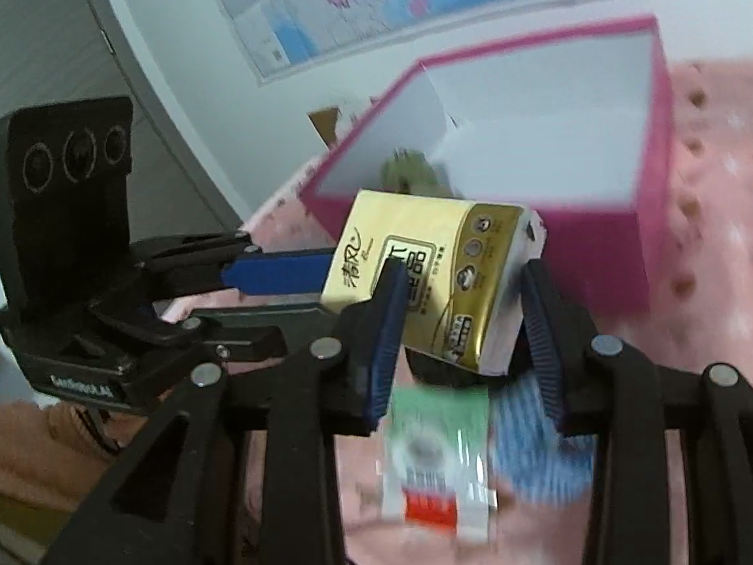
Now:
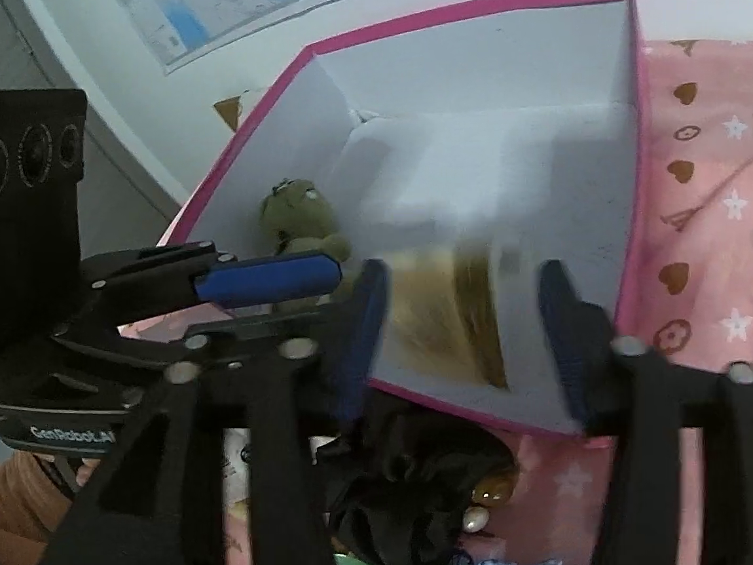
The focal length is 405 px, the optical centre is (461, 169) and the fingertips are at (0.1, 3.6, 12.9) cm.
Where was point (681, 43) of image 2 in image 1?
[692, 63]
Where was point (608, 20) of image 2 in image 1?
[641, 47]
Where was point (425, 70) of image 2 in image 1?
[509, 84]
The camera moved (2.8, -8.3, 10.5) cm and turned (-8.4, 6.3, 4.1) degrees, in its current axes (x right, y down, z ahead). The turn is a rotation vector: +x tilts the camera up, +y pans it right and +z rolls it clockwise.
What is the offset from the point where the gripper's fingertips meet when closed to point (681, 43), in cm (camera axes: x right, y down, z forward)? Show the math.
Same point in image 1: (692, 63)
Lens distortion: too large to triangulate
Estimated depth ≈ 24.8 cm
Right of the camera ≈ 15.7 cm
Down from the camera ≈ -9.0 cm
From the fingertips = (right, down, depth) - fingertips = (15.7, -9.0, 24.8) - (0.1, 3.6, 12.9) = (15.6, -12.6, 11.9) cm
Between the fingers? no
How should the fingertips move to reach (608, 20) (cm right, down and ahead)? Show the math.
Same point in image 1: (641, 47)
Lens distortion: too large to triangulate
Estimated depth ≈ 23.7 cm
Right of the camera ≈ 9.5 cm
Down from the camera ≈ -9.6 cm
From the fingertips = (right, down, depth) - fingertips = (9.5, -9.6, 23.7) - (0.1, 3.6, 12.9) = (9.4, -13.2, 10.8) cm
Between the fingers? no
